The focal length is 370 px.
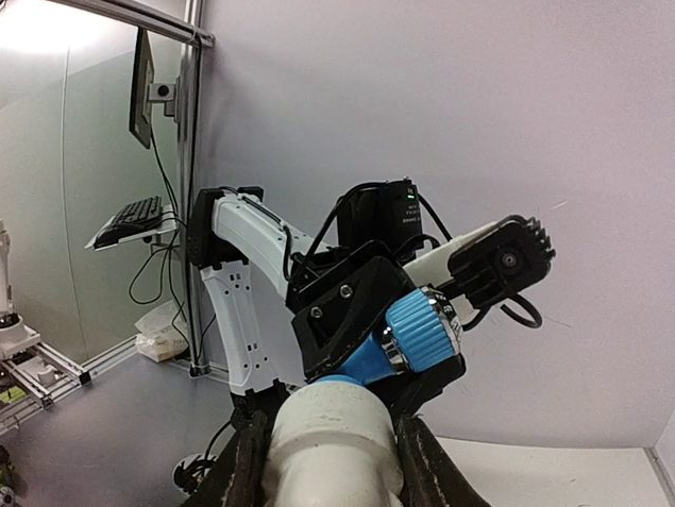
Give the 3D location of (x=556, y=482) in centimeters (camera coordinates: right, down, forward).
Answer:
(38.7, 40.0, 47.8)

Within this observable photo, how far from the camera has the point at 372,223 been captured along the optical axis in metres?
0.282

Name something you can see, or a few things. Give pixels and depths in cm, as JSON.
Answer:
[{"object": "held white fitting", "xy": [333, 424], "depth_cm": 8.2}, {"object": "blue faucet", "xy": [415, 336], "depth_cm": 15.8}]

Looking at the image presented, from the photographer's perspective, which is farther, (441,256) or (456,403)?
(456,403)

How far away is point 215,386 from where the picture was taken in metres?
0.749

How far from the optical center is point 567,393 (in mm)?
558

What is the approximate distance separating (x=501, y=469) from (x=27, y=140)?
2441 mm

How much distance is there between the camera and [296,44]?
58.4 cm

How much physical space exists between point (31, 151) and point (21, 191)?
0.912 feet

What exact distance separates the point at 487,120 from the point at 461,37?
144mm

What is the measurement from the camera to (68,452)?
46.8 centimetres

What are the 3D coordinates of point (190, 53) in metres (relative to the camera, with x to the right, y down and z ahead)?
(-0.290, -0.398, 0.615)

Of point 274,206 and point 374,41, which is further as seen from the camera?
point 274,206

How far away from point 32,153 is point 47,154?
0.646 feet

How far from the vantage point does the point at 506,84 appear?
0.495m

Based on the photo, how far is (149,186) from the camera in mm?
1200

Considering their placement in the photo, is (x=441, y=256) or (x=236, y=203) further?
(x=236, y=203)

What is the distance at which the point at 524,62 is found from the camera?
476 millimetres
